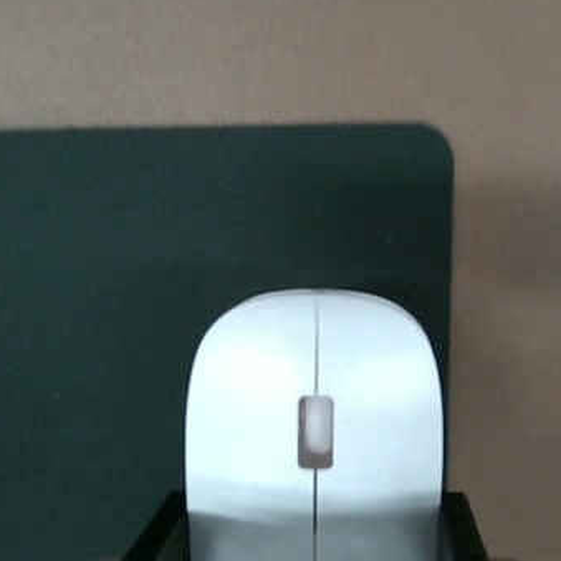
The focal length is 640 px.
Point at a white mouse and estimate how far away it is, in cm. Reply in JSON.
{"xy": [315, 404], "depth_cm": 13.3}
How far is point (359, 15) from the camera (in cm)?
17.3
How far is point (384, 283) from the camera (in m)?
0.19
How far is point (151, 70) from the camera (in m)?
0.18
